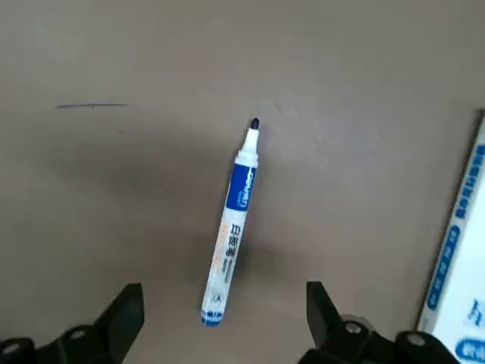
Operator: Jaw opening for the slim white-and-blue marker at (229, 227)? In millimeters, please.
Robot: Somewhere near 15 millimeters.
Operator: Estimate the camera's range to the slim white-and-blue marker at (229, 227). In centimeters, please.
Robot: Depth: 18.5 centimeters.
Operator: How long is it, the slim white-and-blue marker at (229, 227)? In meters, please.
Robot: Probably 0.137 meters.
